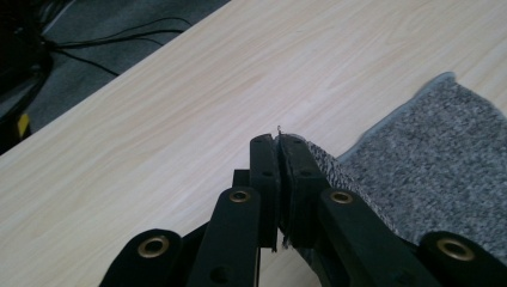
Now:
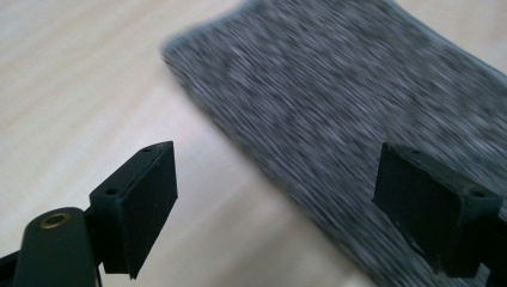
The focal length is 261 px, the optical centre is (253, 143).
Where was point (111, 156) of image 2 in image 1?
hidden
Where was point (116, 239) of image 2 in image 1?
on the gripper
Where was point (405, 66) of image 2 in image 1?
out of view
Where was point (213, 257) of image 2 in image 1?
out of view
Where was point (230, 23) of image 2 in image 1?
[388, 128]
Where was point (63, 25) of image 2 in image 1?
[254, 122]
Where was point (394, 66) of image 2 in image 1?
out of view
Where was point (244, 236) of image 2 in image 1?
out of view
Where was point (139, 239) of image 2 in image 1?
on the gripper
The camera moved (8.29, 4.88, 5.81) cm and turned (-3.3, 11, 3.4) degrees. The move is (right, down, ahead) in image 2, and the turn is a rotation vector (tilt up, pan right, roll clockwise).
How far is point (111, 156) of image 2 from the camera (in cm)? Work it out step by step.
Match in image 1: hidden, so can't triangulate
Estimated depth ~ 14.5 cm
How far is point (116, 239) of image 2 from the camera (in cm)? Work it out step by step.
Match in image 1: it moves with the camera, so can't triangulate
Estimated depth ~ 6.5 cm
